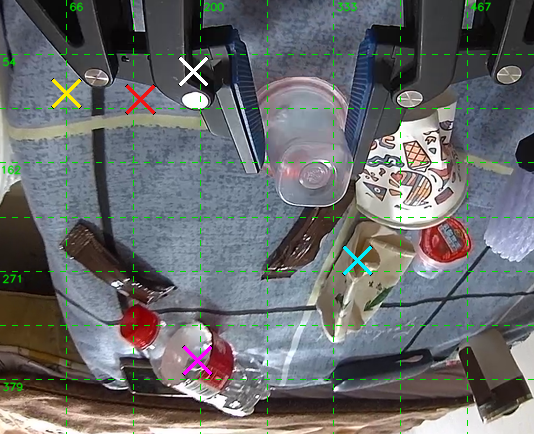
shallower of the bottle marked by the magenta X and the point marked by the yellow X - the point marked by the yellow X
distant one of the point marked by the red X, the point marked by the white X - the point marked by the red X
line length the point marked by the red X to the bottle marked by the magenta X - 19.2 centimetres
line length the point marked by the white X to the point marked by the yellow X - 9.8 centimetres
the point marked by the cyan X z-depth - 19.5 centimetres
